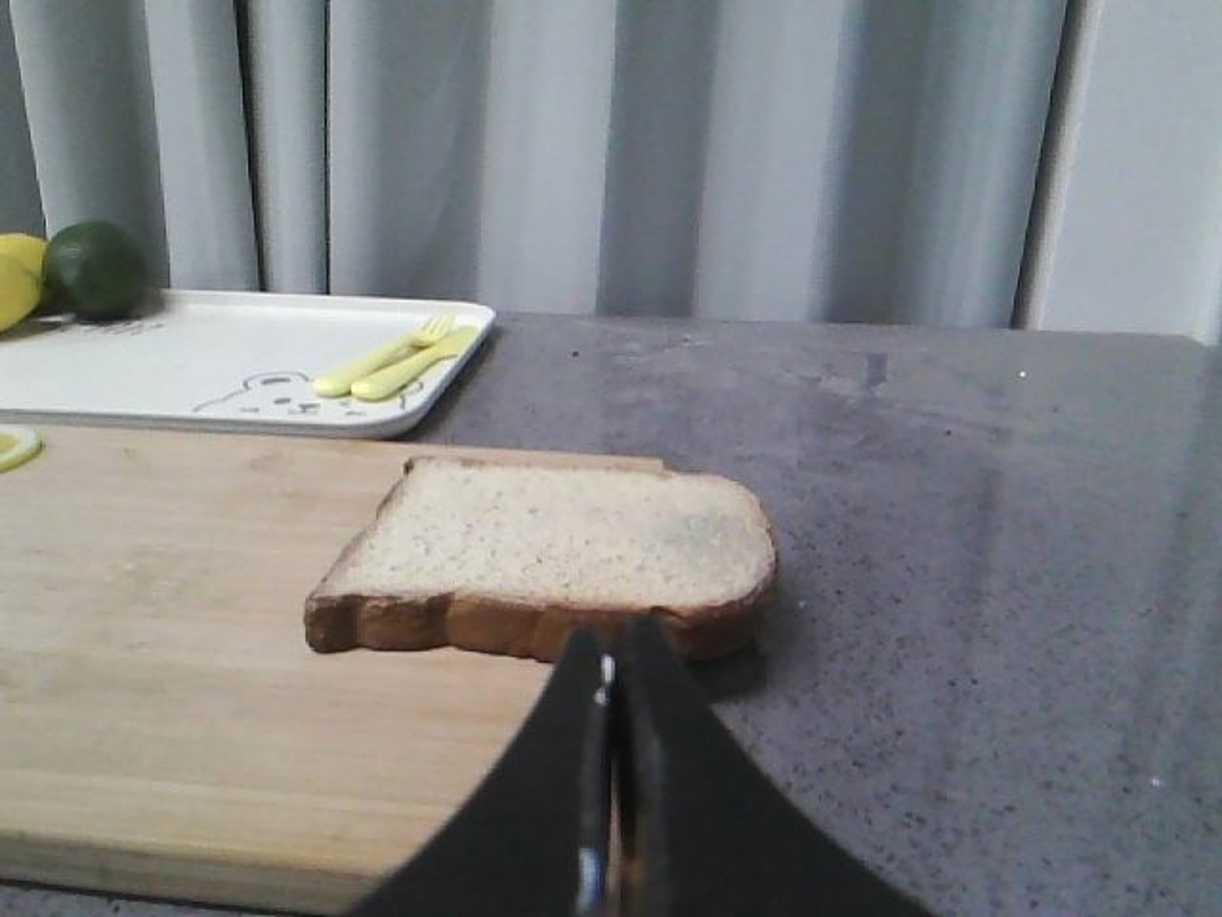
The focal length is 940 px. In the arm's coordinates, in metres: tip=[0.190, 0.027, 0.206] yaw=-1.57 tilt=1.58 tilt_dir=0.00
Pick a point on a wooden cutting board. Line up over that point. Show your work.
Wooden cutting board: at (193, 759)
Spot straight below the gripper: below the picture
Offset right in the picture ≈ -0.106 m
Offset up in the picture ≈ 0.092 m
Picture right, in the arm's axes = (cos(yaw), sin(yaw)) = (cos(-1.57), sin(-1.57)) = (0.001, -1.000)
Picture up, in the arm's axes = (-sin(yaw), cos(yaw)) = (1.000, 0.001)
Move = offset right · picture right + offset up · picture up = -0.106 · (0.001, -1.000) + 0.092 · (1.000, 0.001) = (0.092, 0.106) m
Target = tip + move = (0.190, 0.027) + (0.092, 0.106) = (0.282, 0.133) m
Length of the move = √(0.092² + 0.106²) = 0.140 m
Lined up before the move (within 0.02 m)? 0.140 ≥ 0.02, so no
